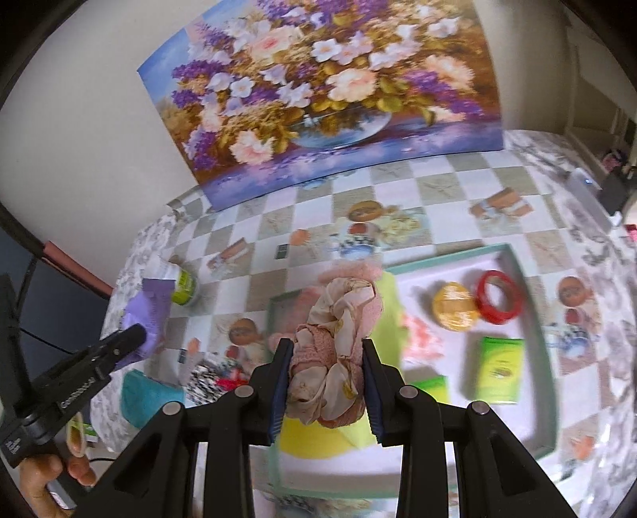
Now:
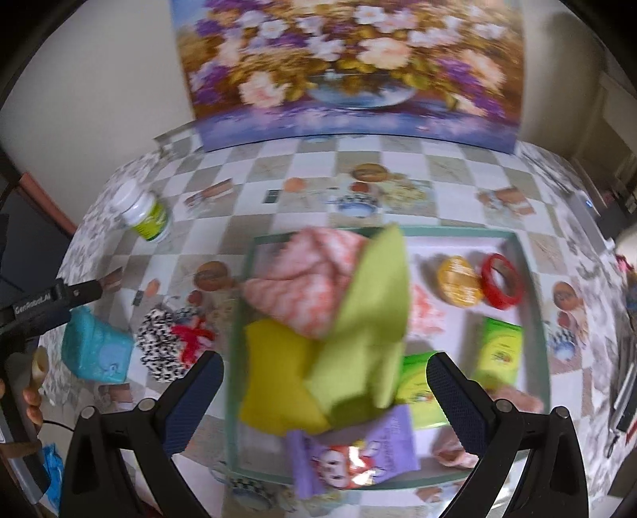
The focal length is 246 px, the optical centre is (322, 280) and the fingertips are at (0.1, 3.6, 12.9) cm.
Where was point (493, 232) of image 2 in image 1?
[486, 249]
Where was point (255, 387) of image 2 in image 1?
[290, 422]
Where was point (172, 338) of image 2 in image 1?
[217, 389]
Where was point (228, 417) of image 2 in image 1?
[271, 448]
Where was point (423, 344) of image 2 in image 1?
[427, 369]
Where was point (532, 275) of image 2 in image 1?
[529, 284]
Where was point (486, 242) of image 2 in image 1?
[481, 259]
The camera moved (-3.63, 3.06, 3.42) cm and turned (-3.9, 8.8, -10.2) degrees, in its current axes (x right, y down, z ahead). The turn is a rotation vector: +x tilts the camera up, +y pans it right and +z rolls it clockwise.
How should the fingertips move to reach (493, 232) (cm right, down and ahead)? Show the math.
Match in image 1: (486, 249)
Lens distortion: too large to triangulate
Depth ~ 21.1 cm
Right of the camera ~ 18.1 cm
Down from the camera ~ -5.1 cm
Offset = (right, down, depth) - fingertips = (18.1, -5.1, 21.1) - (0.1, 3.6, 12.9) = (18.0, -8.7, 8.2) cm
Between the fingers? no
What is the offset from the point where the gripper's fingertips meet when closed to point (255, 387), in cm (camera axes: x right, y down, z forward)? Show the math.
Match in image 1: (290, 422)
Lens distortion: too large to triangulate
Depth ~ 17.7 cm
Right of the camera ~ -5.4 cm
Down from the camera ~ 8.5 cm
Offset = (right, down, depth) - fingertips = (-5.4, 8.5, 17.7) - (0.1, 3.6, 12.9) = (-5.5, 4.9, 4.8) cm
Between the fingers? no
